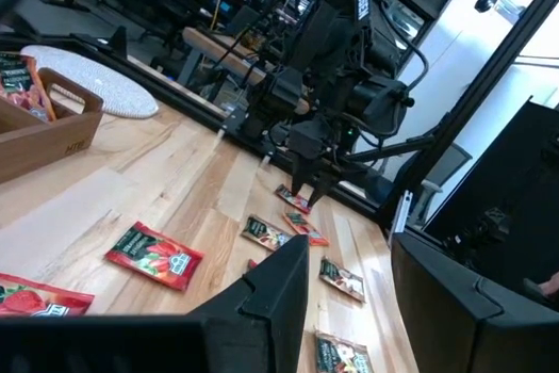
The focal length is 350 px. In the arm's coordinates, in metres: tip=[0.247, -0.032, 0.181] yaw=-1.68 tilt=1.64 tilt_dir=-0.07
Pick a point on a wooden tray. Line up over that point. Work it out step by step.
Wooden tray: pixel (25, 143)
Spot straight below the gripper: below the picture
Gap right in the picture ≈ -0.231 m
Gap up in the picture ≈ 0.199 m
Picture right, in the arm's axes = (cos(yaw), sin(yaw)) = (cos(-1.68), sin(-1.68)) = (-0.109, -0.994)
Picture up, in the arm's axes = (-sin(yaw), cos(yaw)) = (0.994, -0.109)
Move = gap right × picture right + gap up × picture up = -0.231 × (-0.109, -0.994) + 0.199 × (0.994, -0.109) = (0.223, 0.208) m
Goal = tip + move = (0.247, -0.032) + (0.223, 0.208) = (0.470, 0.176) m
Distance to move = √(0.223² + 0.208²) = 0.305 m
Lined up to begin with (within 0.02 m)? 0.305 ≥ 0.02, so no
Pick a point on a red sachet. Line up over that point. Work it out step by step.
Red sachet: pixel (145, 250)
Spot straight below the gripper: below the picture
Gap right in the picture ≈ -0.097 m
Gap up in the picture ≈ 0.200 m
Picture right, in the arm's axes = (cos(yaw), sin(yaw)) = (cos(-1.68), sin(-1.68)) = (-0.109, -0.994)
Picture up, in the arm's axes = (-sin(yaw), cos(yaw)) = (0.994, -0.109)
Move = gap right × picture right + gap up × picture up = -0.097 × (-0.109, -0.994) + 0.200 × (0.994, -0.109) = (0.209, 0.075) m
Goal = tip + move = (0.247, -0.032) + (0.209, 0.075) = (0.456, 0.043) m
Distance to move = √(0.209² + 0.075²) = 0.222 m
Lined up to begin with (within 0.02 m)? 0.222 ≥ 0.02, so no
